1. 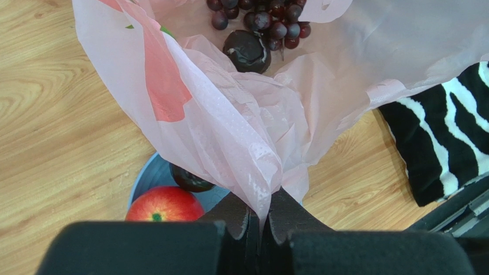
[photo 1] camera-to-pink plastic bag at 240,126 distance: 10.9 cm.
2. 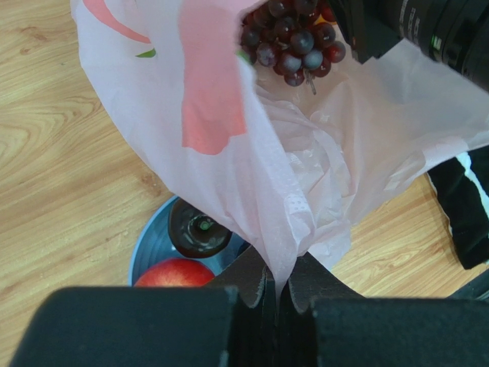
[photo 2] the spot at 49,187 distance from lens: 33.9 cm.
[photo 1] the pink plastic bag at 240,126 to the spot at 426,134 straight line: 37.6 cm.
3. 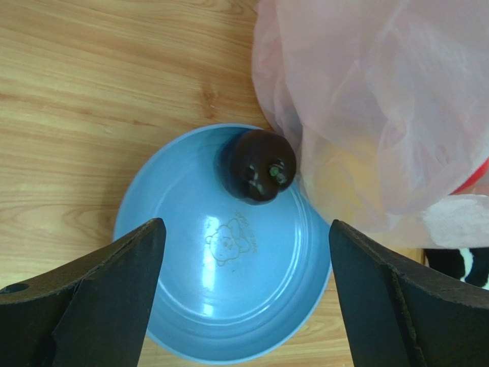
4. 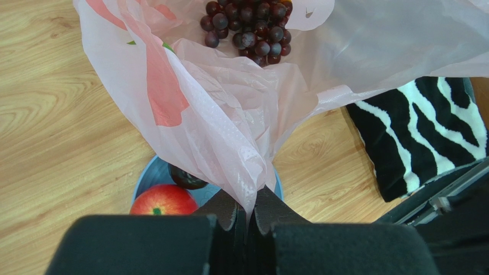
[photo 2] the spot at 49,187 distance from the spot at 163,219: 11.3 cm.
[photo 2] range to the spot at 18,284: 33.0 cm.
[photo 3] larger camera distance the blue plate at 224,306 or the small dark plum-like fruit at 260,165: The blue plate.
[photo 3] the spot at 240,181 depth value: 25.5 cm.
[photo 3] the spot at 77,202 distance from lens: 25.2 cm.
